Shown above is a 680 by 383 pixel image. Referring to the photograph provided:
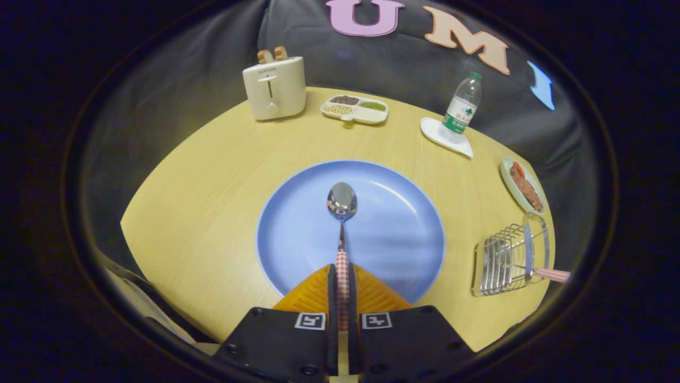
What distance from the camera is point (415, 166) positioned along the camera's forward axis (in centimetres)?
28.5

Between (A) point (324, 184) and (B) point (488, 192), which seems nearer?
(A) point (324, 184)

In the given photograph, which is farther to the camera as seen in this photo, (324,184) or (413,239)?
(324,184)

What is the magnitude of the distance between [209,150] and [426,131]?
0.509 metres

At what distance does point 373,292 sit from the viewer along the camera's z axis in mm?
95

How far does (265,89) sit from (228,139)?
153 millimetres

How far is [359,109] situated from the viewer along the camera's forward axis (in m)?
0.373

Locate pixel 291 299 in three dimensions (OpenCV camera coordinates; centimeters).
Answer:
(-3.2, 7.0, 8.5)

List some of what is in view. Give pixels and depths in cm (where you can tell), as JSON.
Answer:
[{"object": "cream toaster", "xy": [274, 87], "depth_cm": 27.0}, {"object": "metal spoon", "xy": [342, 205], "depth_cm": 20.8}, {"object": "water bottle", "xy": [462, 108]}, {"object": "wire cutlery holder", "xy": [508, 259]}, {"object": "round blue plate", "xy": [403, 234], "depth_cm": 20.1}, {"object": "red-checked handle", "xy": [552, 274]}]

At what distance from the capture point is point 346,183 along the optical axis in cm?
22.4

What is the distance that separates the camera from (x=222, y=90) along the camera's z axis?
496 millimetres

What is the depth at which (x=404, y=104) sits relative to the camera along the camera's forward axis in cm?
46.7

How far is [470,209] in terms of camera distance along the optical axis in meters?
0.239

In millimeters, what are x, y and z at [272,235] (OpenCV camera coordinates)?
(-81, 48, 180)

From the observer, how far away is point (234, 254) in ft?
0.592

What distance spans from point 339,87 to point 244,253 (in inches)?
27.29

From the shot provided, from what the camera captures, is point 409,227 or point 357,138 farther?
point 357,138

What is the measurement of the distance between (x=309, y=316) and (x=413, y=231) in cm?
17.4
